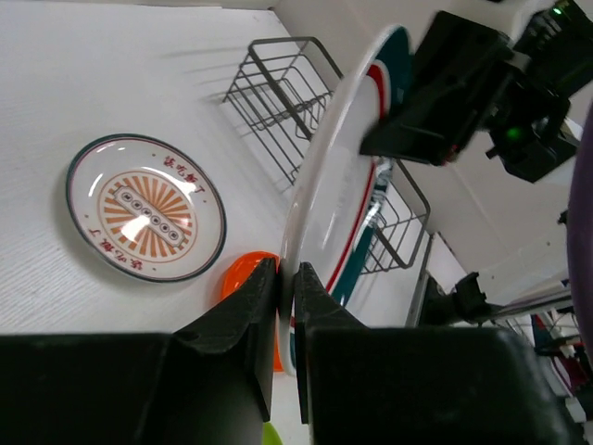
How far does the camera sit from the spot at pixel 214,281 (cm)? 42.5 centimetres
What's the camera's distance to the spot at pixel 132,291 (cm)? 35.3 centimetres
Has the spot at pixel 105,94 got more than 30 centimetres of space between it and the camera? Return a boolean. true
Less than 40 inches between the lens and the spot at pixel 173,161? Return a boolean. true
